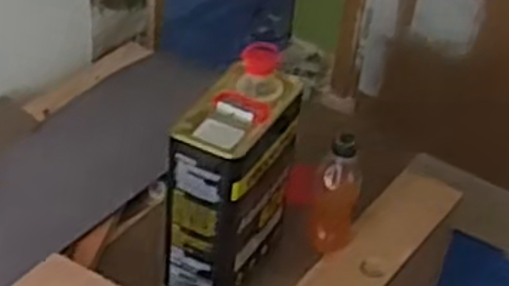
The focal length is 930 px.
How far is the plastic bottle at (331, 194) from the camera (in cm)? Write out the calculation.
Endpoints: (339, 134), (331, 252)
True span ≈ 14.7 cm
Span in the image = √((339 − 331)² + (252 − 134)²) = 118 px
Distance from the camera = focal length × true span / span in the image = 930 × 14.7 / 118 = 115.9 cm
